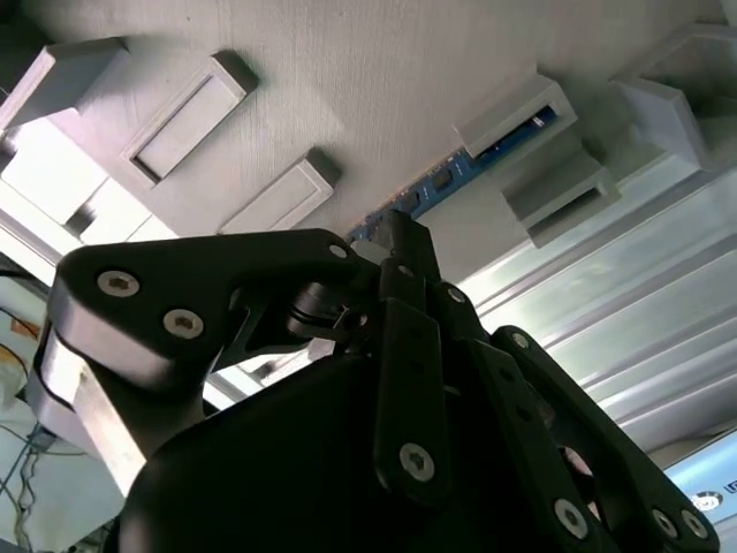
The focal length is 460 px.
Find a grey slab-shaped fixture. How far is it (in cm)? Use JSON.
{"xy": [223, 83], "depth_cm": 16.1}
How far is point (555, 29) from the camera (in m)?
0.159
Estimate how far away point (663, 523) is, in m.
0.081
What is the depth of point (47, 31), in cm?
16.4
